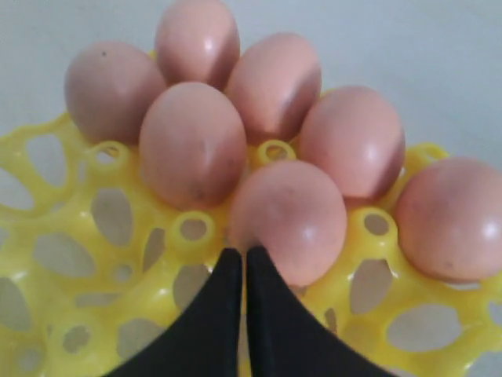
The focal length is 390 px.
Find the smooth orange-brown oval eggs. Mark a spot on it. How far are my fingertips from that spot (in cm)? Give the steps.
Where the fingertips would meet: pixel (248, 275), depth ≈ 12.0 cm
Smooth orange-brown oval eggs: pixel (286, 221), depth ≈ 12.7 cm
Forward = object depth − fingertip depth = 12.7 − 12.0 = 0.7 cm
Right of the fingertips ≈ 1.3 cm
Down from the fingertips ≈ -1.6 cm
Distance = √(forward² + right² + down²) = √(0.7² + 1.3² + (-1.6)²) = 2.2 cm
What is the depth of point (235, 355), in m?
0.07
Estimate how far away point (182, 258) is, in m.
0.14
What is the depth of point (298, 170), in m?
0.14
